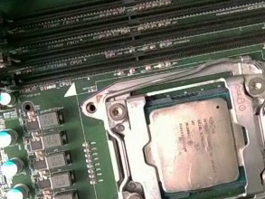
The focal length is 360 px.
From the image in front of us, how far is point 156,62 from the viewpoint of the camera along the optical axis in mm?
185

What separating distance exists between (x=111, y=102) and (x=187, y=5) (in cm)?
6.3

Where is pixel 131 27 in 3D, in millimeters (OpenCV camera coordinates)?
(0, -36, 186)

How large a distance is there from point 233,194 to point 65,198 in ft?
0.28

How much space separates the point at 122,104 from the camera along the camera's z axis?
0.18 meters

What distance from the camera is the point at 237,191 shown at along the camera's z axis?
7.10 inches

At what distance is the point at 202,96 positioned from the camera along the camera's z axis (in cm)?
18.0

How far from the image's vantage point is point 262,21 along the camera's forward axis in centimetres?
18.4

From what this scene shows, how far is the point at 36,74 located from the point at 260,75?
4.45 inches

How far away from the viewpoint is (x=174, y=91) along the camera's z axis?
183 mm

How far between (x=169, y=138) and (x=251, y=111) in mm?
42

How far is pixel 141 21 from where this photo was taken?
0.603 ft

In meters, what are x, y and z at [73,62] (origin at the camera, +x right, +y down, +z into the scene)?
(-0.030, -0.019, 0.186)

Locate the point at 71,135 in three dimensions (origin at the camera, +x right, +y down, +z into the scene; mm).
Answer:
(-31, 19, 185)

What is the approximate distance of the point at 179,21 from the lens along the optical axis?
0.608ft

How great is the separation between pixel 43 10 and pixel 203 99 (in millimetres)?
94

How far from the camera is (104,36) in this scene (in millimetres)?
186

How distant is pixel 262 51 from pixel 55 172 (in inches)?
4.86
